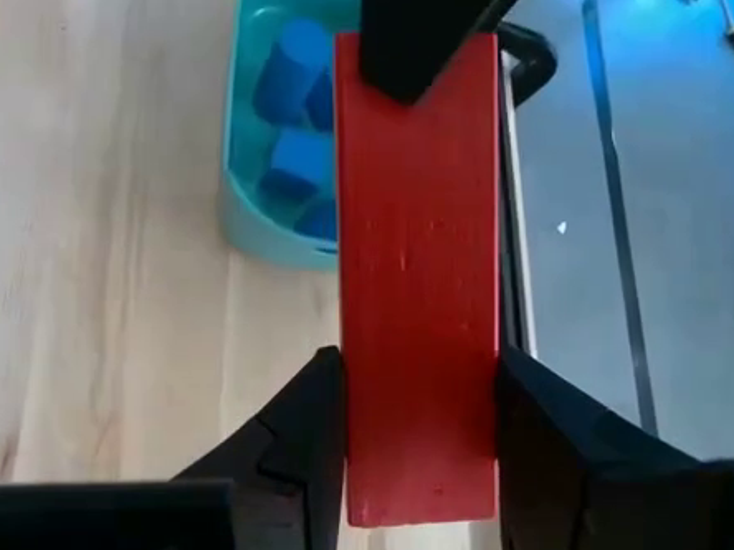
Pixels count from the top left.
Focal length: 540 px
1. How far away from the viewer does the red bar block sit in centimetres? No need to be exact. Leave out the unit.
9
2. Any idea how wide the red bar block is in centimetres? No need to be exact. Leave out the unit.
3
3. Determine the length of the red bar block. Measure in centimetres. No need to be exact. Leave out the unit.
8
